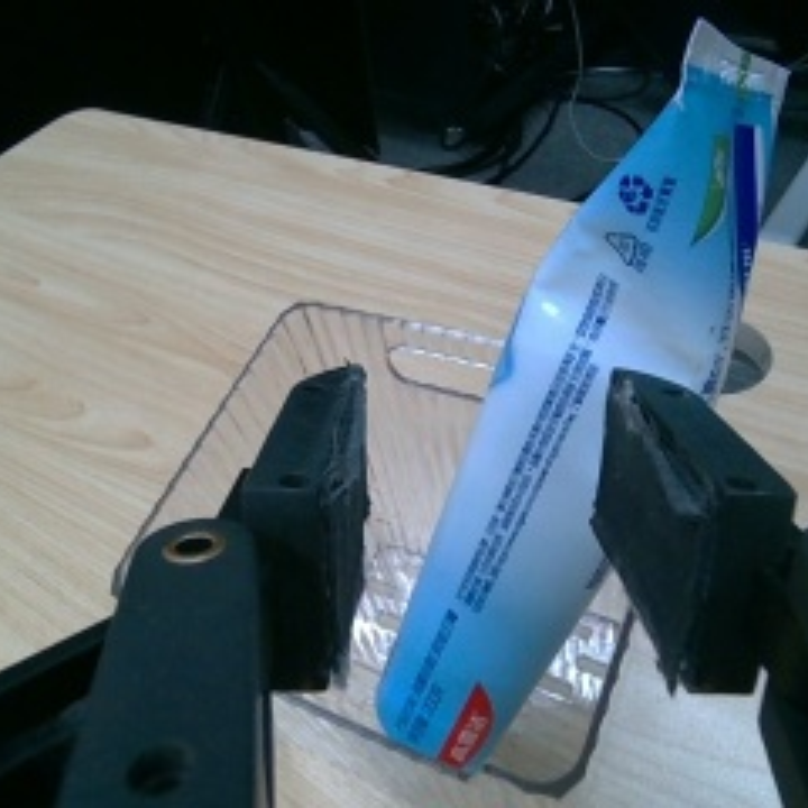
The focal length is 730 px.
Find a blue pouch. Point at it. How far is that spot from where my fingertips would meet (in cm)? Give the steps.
Where the fingertips would meet: at (484, 446), depth ≈ 11.2 cm
Blue pouch: at (587, 419), depth ≈ 14.2 cm
Ahead = object depth - fingertip depth = 14.2 - 11.2 = 3.0 cm
Right of the fingertips ≈ 2.2 cm
Down from the fingertips ≈ -0.3 cm
Total distance = √(ahead² + right² + down²) = √(3.0² + 2.2² + (-0.3)²) = 3.7 cm
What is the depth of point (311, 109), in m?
1.467
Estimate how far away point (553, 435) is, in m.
0.146
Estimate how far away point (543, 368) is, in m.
0.143
